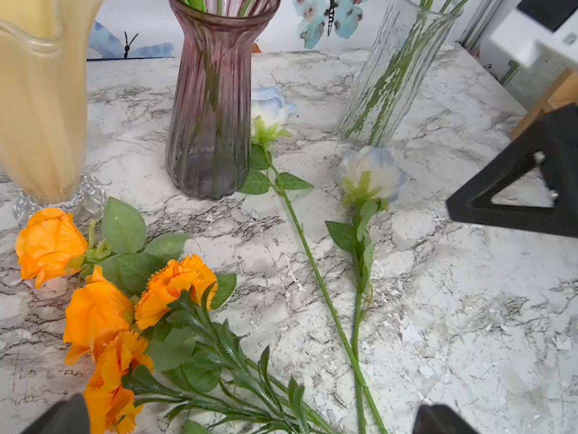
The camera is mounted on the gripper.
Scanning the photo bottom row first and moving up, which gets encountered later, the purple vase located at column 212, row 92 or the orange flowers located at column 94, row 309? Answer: the purple vase
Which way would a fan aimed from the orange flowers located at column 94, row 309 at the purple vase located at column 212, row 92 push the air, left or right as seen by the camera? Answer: right
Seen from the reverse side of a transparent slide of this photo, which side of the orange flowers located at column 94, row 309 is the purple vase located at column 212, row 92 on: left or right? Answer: left
